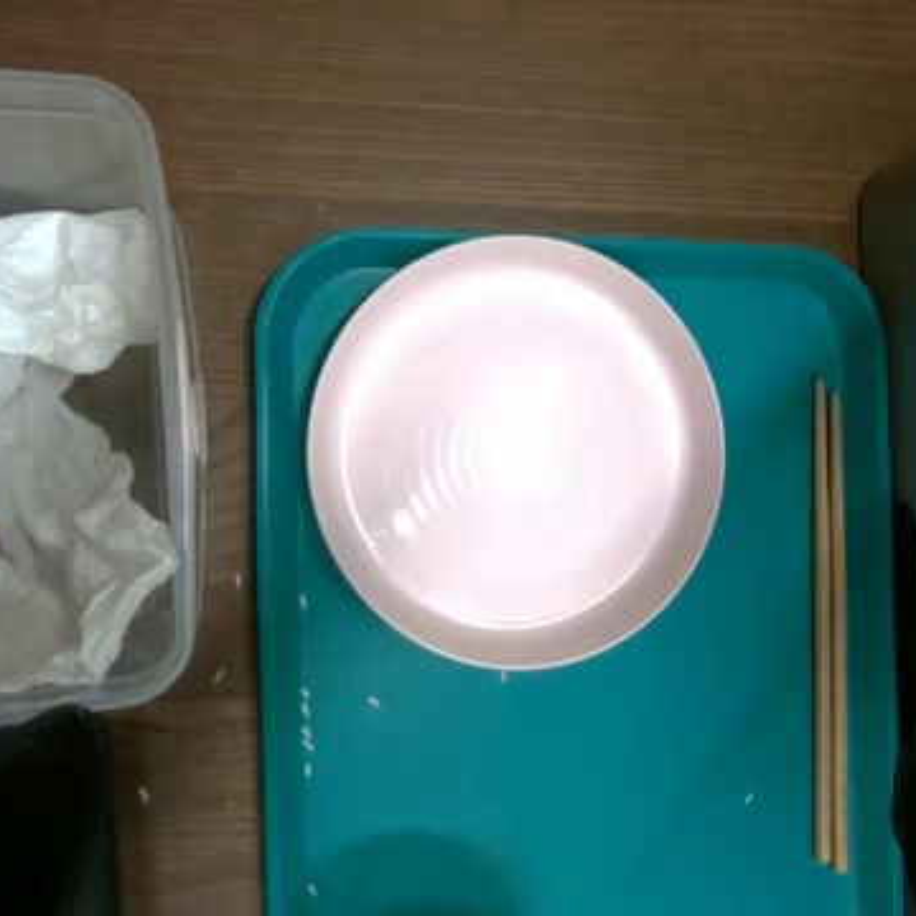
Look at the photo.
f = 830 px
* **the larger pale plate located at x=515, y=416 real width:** 0.188m
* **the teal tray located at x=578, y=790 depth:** 0.382m
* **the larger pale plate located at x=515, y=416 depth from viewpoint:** 0.376m
